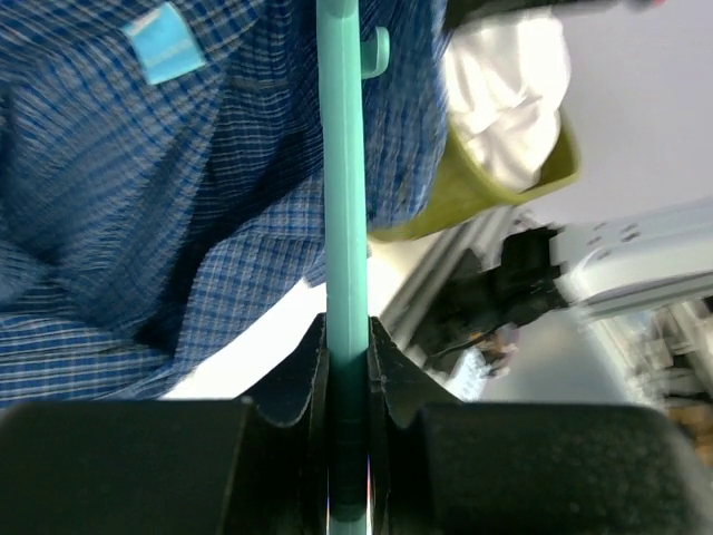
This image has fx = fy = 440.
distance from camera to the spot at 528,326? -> 63.5cm
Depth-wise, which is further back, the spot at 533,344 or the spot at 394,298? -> The spot at 533,344
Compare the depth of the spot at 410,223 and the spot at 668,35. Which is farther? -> The spot at 668,35
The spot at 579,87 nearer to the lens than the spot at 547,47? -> No
